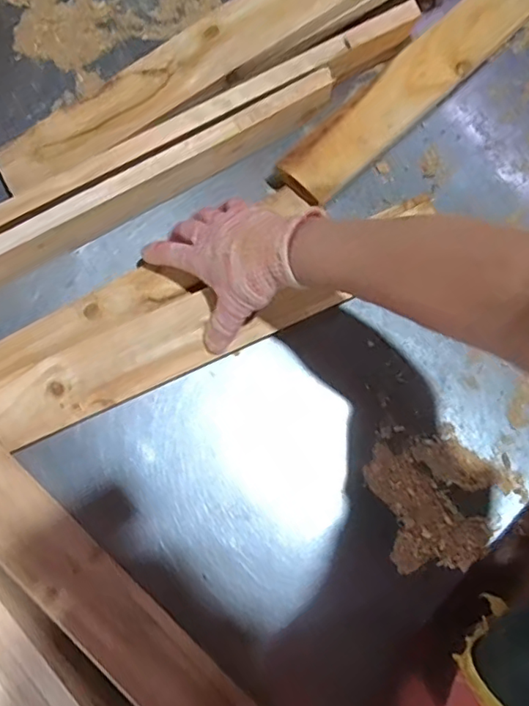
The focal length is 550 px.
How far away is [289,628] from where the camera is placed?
52.2 centimetres

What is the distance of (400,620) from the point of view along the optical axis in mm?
521

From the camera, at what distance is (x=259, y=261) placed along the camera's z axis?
18.74 inches

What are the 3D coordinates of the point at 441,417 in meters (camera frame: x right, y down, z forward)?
(0.183, 0.068, 0.581)

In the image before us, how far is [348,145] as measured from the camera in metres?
0.60

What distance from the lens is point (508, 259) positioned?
0.33m

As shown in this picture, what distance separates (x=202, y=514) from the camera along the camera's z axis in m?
0.54

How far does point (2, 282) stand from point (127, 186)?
0.528 feet

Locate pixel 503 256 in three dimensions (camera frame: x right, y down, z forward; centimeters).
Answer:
(13.8, -5.5, 32.7)

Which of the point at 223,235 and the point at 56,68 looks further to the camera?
the point at 56,68

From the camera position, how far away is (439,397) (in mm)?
585

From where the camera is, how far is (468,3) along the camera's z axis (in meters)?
0.68

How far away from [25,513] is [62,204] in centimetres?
29.8

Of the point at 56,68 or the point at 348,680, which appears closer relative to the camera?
the point at 348,680

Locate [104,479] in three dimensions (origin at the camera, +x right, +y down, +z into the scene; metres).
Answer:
(-0.158, 0.125, 0.535)

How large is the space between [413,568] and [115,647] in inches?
11.24

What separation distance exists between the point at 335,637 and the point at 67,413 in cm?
33.4

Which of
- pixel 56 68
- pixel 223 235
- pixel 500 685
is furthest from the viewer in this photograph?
pixel 56 68

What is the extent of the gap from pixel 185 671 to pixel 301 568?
0.14 meters

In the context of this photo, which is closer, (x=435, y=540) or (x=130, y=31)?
(x=435, y=540)

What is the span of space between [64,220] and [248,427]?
0.28m

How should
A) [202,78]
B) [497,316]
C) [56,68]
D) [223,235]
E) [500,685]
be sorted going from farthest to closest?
[56,68]
[202,78]
[223,235]
[497,316]
[500,685]

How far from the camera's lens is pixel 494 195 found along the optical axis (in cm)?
65.0
